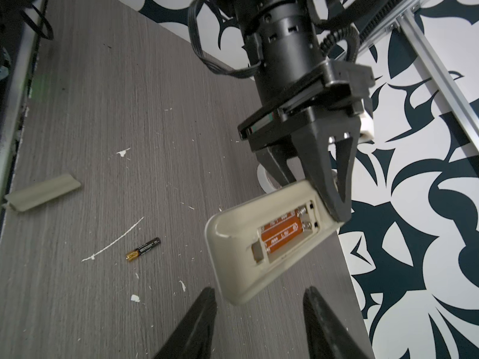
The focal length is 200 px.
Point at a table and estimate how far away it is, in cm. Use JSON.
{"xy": [95, 124], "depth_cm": 29.5}
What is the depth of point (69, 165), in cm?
25.7
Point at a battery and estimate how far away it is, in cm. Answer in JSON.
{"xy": [143, 248], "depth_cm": 27.1}
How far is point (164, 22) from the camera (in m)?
0.515
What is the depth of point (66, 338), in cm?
20.5
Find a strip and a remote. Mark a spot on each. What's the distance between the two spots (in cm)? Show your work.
Strip: at (43, 192), depth: about 23.2 cm
Remote: at (267, 242), depth: about 12.3 cm
Offset across the image: about 25.5 cm
Depth offset = 23.2 - 12.3 = 10.9 cm
Distance = sqrt(offset across the image^2 + depth offset^2) = sqrt(25.5^2 + 10.9^2) = 27.7 cm
